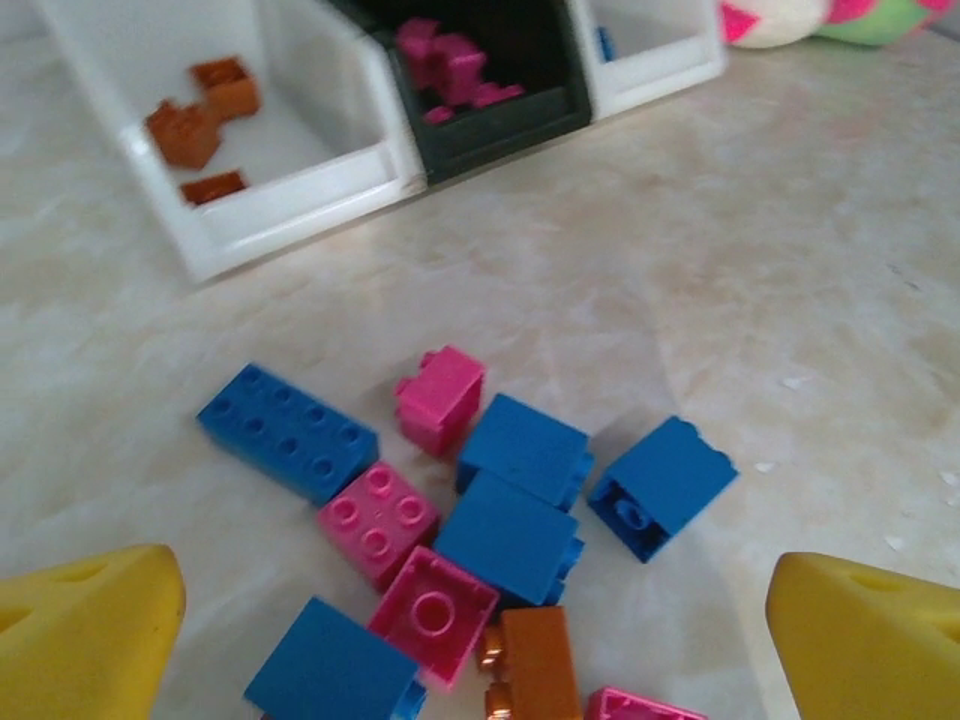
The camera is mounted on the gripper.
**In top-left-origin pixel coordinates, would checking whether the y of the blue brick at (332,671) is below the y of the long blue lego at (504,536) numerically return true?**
no

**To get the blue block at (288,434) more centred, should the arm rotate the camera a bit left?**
yes

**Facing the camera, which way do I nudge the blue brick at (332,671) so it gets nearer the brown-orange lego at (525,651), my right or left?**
left

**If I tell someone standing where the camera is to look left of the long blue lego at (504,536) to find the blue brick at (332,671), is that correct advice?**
yes

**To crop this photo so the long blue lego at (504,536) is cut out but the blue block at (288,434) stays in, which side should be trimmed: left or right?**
right

